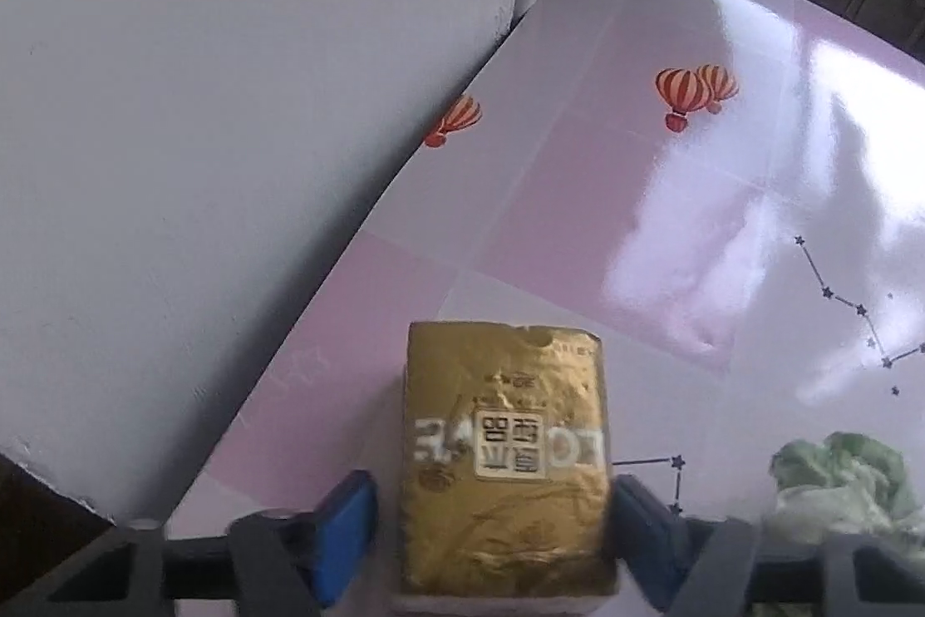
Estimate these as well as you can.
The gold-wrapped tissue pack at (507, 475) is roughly 44 mm across.
